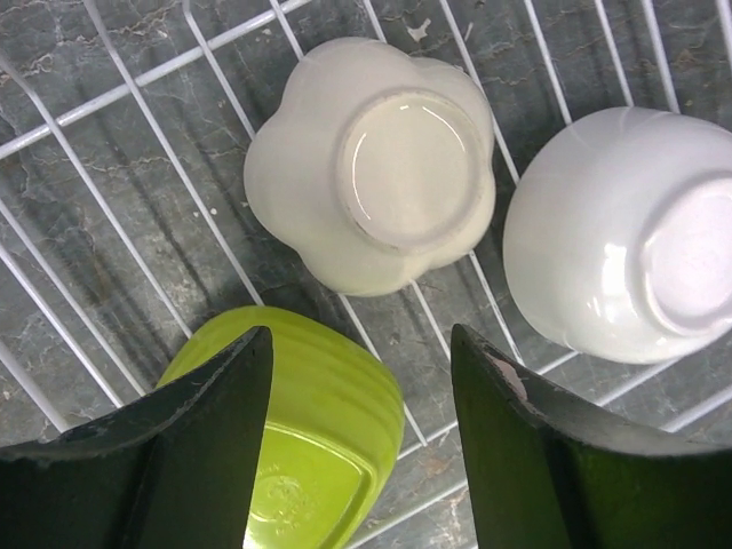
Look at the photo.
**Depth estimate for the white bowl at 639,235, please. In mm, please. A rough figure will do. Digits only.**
170

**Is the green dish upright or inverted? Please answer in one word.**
Inverted

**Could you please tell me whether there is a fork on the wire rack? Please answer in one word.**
No

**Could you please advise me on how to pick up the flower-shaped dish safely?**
Grip it gently by opposite sides and lift it straight up, as it may be breakable.

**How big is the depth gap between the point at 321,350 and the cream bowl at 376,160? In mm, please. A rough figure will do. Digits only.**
32

